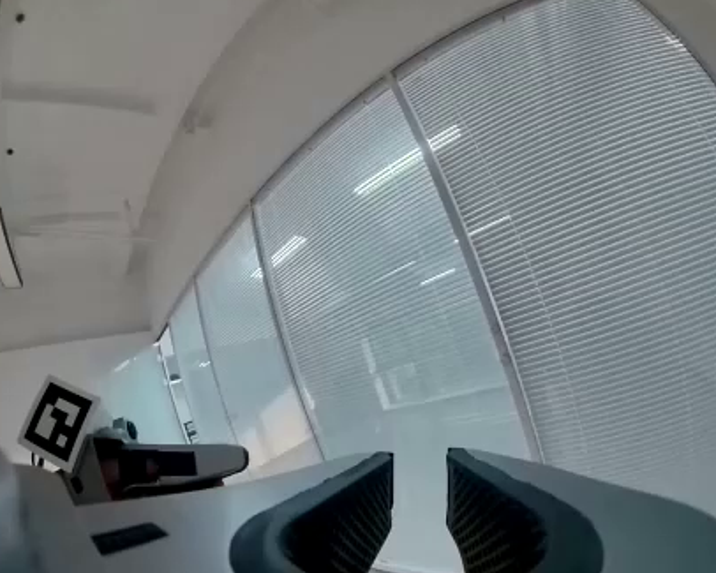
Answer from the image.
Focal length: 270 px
pixel column 394, row 113 distance from viewpoint - 1051 mm
pixel column 346, row 173 distance from viewpoint - 1197 mm
pixel column 283, row 221 distance from viewpoint - 1469 mm
pixel column 485, row 404 distance from viewpoint - 785 mm
pixel column 484, row 291 distance from viewpoint - 810 mm
pixel column 596, row 314 distance from viewpoint - 585 mm
camera-to-pixel column 572, row 420 distance - 600 mm
